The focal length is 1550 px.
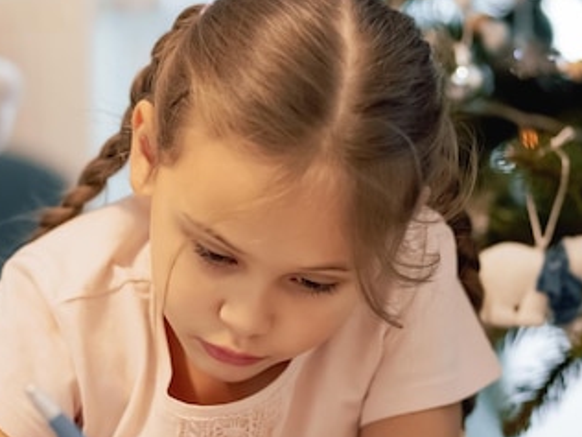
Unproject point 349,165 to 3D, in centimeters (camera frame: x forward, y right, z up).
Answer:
(72, 3, 2)

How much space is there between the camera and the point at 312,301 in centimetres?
74

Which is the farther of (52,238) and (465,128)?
(465,128)

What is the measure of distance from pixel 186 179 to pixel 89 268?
0.46ft

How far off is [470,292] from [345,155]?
0.88 feet

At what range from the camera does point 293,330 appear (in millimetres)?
740

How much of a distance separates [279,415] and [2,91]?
0.53 meters

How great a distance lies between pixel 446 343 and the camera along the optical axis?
35.1 inches

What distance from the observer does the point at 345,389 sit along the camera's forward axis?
0.88 metres

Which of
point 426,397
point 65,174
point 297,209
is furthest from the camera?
point 65,174

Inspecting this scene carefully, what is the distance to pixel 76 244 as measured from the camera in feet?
2.86

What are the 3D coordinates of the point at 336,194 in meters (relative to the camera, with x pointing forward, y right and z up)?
(0.72, 0.02, 0.01)

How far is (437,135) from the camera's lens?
783 millimetres

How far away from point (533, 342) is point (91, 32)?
2.27 ft

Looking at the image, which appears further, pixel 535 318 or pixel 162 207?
pixel 535 318

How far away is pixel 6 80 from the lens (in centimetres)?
129

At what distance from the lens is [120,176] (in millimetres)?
977

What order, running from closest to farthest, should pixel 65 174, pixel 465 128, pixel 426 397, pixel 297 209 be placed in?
pixel 297 209
pixel 426 397
pixel 465 128
pixel 65 174

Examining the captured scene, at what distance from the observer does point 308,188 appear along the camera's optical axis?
28.0 inches

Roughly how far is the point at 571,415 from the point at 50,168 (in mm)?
733

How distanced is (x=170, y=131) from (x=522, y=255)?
11.9 inches

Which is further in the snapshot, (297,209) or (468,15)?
(468,15)

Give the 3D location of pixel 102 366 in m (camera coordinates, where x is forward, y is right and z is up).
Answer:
(0.85, -0.10, -0.08)
